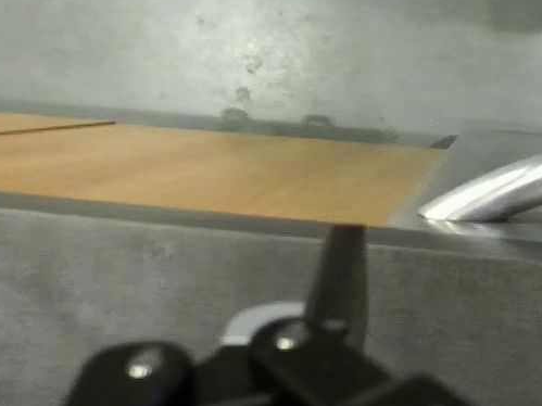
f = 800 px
> Can you estimate how far the spot at pixel x=433, y=76 is from the spot at pixel x=217, y=381?
[A] 27.6 cm
[B] 54.7 cm
[C] 215.3 cm
[D] 108.5 cm
D
> Compare the depth of the spot at pixel x=217, y=381 and the spot at pixel x=197, y=42. Which is farther?
[A] the spot at pixel x=197, y=42
[B] the spot at pixel x=217, y=381
A
> From the camera, how far is the spot at pixel x=405, y=96?
[A] 244.0 cm
[B] 117.2 cm
B
> In terms of distance to the camera, which is greater: the spot at pixel x=433, y=76 or the spot at pixel x=66, y=12?
[A] the spot at pixel x=433, y=76
[B] the spot at pixel x=66, y=12
B
